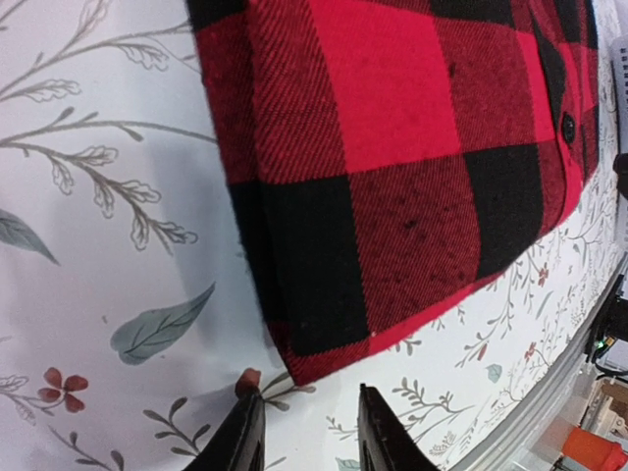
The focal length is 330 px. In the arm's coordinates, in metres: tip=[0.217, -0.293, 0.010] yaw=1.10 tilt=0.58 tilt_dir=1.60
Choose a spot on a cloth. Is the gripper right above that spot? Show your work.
Cloth: at (371, 230)
Going straight down, the gripper lands at: (298, 385)
Error right in the image ≈ 0.005 m
Error up in the image ≈ 0.055 m
Image right, in the arm's axes = (cos(yaw), sin(yaw)) = (cos(1.10), sin(1.10)) = (0.454, 0.891)
Image up, in the arm's axes = (-sin(yaw), cos(yaw)) = (-0.891, 0.454)
Move = error right × image right + error up × image up = 0.005 × (0.454, 0.891) + 0.055 × (-0.891, 0.454) = (-0.047, 0.029) m
New position = tip + move = (0.217, -0.293) + (-0.047, 0.029) = (0.170, -0.264) m
Length of the move = √((-0.047)² + 0.029²) = 0.055 m
Lined up (within 0.02 m)? 0.055 ≥ 0.02, so no
